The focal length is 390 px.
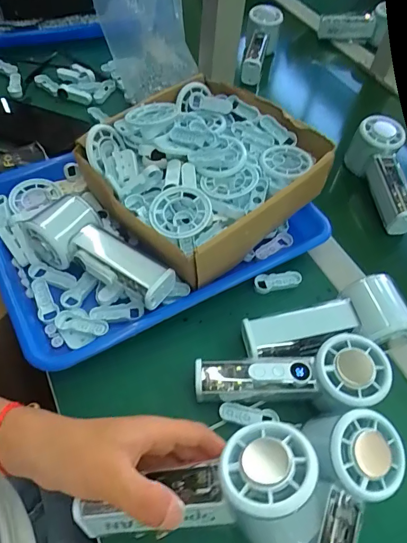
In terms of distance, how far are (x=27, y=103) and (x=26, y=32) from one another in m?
0.17

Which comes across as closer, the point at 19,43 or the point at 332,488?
the point at 332,488

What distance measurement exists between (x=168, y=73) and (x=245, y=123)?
0.721 ft

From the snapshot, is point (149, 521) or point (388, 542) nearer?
point (149, 521)

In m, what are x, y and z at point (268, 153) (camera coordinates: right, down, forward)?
(0.071, -0.128, 0.425)

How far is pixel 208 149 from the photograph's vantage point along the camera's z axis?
1.312 ft

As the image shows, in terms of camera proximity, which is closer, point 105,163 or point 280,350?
point 280,350

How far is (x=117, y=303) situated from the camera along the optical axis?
0.38 metres

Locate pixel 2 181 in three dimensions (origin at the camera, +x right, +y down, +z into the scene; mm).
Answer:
(-227, -101, 443)

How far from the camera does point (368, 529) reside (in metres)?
0.34

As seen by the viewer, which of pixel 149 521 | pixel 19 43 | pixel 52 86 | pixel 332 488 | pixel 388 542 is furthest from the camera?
pixel 19 43

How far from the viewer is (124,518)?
0.25m

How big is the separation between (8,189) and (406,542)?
1.705ft

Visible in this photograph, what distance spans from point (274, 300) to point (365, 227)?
0.18m

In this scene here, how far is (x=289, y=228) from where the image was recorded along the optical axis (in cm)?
44.6

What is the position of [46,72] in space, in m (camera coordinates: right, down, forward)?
(-0.243, -0.308, 0.611)

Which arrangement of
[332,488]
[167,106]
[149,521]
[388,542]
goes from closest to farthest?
[149,521] → [332,488] → [388,542] → [167,106]

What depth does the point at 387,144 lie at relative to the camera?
1.580 feet

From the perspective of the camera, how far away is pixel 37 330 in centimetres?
35.9

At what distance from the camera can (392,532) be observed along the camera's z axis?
1.086ft

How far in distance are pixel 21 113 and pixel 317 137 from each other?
1.373 ft

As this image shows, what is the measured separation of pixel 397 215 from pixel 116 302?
32.5cm

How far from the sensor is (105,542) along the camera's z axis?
280 millimetres
